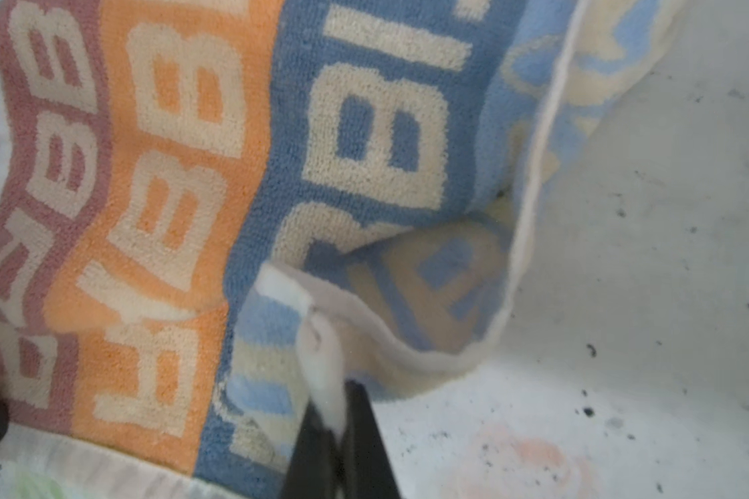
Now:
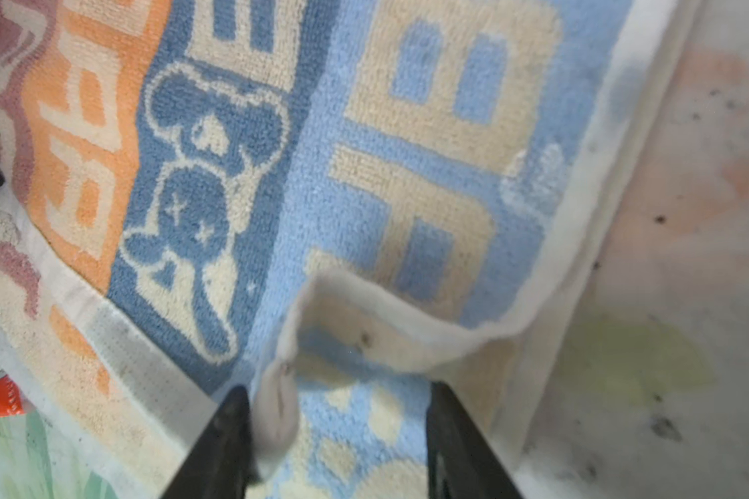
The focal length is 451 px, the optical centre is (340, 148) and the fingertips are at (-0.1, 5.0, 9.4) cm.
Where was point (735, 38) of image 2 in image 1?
[555, 435]
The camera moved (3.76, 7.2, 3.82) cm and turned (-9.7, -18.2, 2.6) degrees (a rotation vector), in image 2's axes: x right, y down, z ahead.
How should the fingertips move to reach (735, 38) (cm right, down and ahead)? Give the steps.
Match in image 1: (555, 435)
Lens distortion: small, but non-square pixels can throw off triangulation
Depth: about 7.8 cm
Right of the camera = (x - centre x) * depth / focal length = (735 - 340) * 7.8 / 451 = 6.8 cm
Down from the camera = (y - centre y) * depth / focal length = (38 - 148) * 7.8 / 451 = -1.9 cm
Offset = (right, down, depth) - fingertips = (6.8, -1.9, 7.8) - (-0.1, 5.0, 9.4) = (6.9, -6.9, -1.6) cm
If I closed now, would that point be between the fingertips? no
